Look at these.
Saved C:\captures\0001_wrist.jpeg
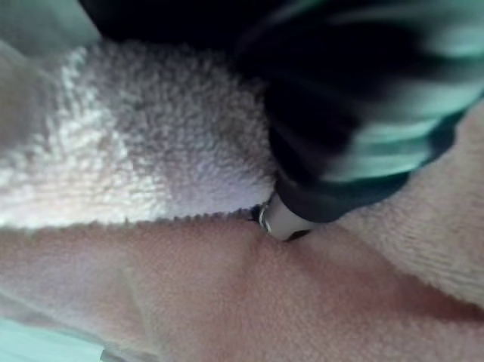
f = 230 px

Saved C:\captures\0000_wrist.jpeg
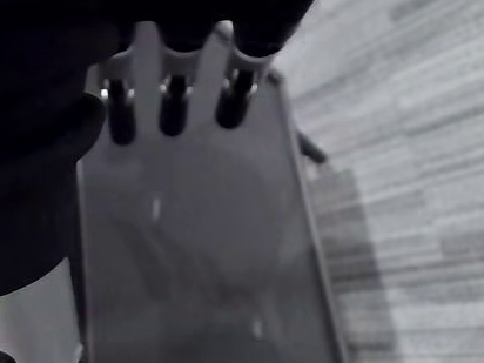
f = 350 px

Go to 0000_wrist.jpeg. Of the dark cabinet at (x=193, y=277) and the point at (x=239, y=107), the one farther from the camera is the dark cabinet at (x=193, y=277).
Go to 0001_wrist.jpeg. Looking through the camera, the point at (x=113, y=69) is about 3 inches away.
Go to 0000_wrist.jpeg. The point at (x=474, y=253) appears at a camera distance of 22 inches.
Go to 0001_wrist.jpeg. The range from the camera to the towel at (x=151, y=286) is 4 inches.
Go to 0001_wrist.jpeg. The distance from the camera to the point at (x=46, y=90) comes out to 3 inches.
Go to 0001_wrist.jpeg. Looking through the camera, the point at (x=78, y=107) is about 3 inches away.
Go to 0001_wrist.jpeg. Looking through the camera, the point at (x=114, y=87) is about 3 inches away.
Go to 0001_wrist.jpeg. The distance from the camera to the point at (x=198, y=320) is 4 inches.
